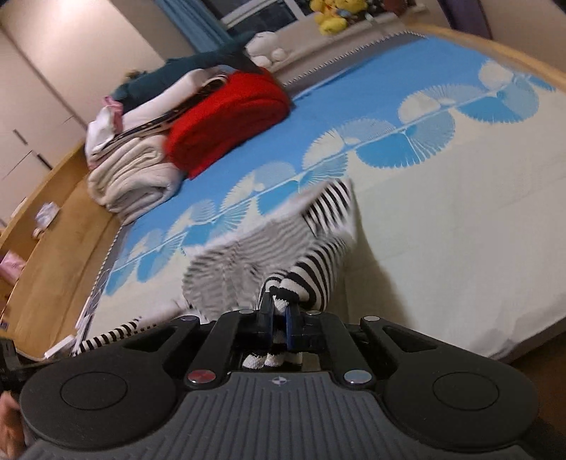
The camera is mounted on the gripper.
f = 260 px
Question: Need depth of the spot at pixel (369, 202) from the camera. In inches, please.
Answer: 19.4 in.

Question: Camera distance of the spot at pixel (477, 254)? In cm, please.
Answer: 30.7 cm.

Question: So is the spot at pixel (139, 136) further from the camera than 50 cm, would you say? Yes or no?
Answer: Yes.

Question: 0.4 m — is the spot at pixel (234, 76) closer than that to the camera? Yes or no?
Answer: No.

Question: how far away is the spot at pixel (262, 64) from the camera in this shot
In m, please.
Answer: 1.242 m.

